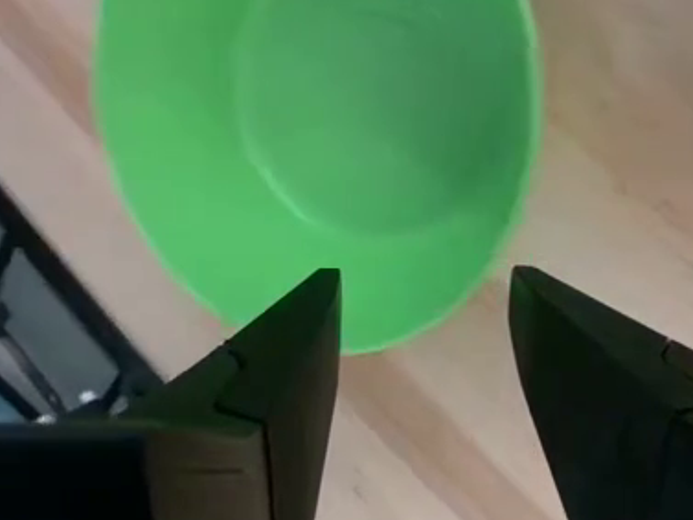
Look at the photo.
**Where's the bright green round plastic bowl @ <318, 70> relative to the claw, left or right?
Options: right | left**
left

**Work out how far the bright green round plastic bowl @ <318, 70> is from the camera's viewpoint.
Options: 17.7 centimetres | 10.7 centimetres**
17.7 centimetres

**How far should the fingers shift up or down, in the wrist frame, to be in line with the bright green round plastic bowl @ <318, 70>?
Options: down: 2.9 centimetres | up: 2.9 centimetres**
up: 2.9 centimetres

